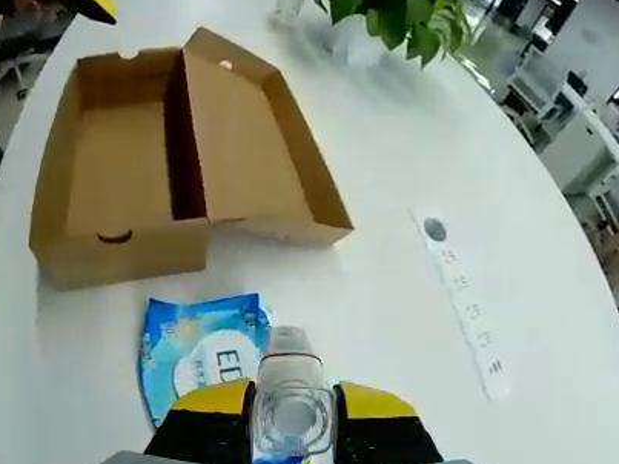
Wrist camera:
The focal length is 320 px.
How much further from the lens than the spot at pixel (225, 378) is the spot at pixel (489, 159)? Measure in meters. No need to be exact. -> 0.39 m.
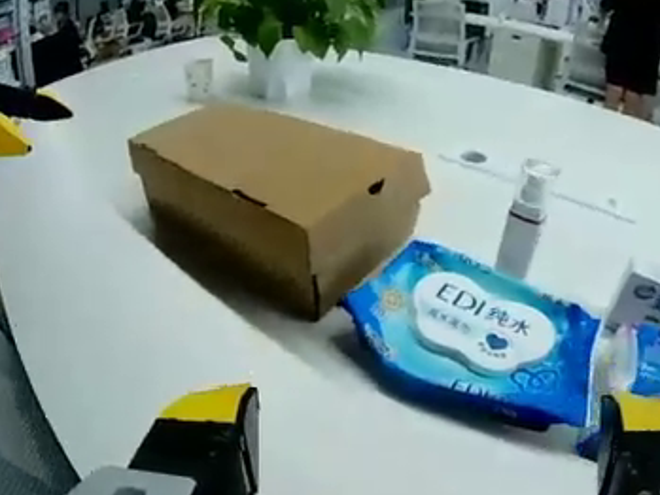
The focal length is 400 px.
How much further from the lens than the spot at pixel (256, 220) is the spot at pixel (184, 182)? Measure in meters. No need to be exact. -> 0.05 m.
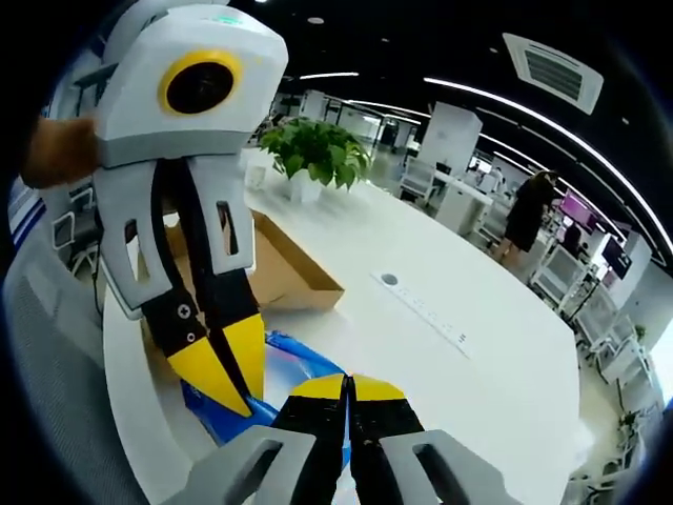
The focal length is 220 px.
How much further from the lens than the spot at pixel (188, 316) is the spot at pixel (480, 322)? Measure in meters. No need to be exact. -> 0.39 m.
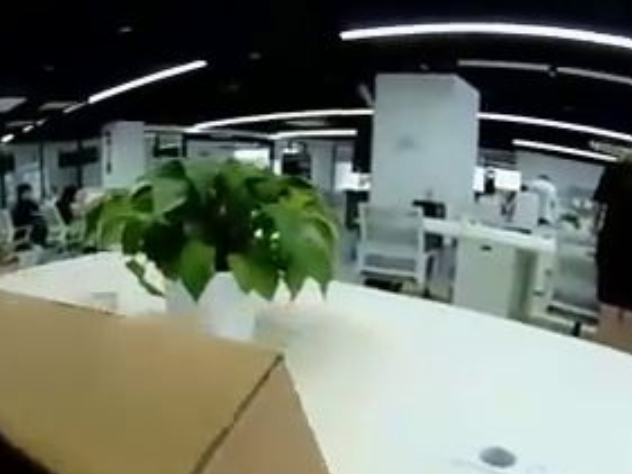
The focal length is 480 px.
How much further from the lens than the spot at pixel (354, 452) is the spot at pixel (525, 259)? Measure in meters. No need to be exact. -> 2.63 m.
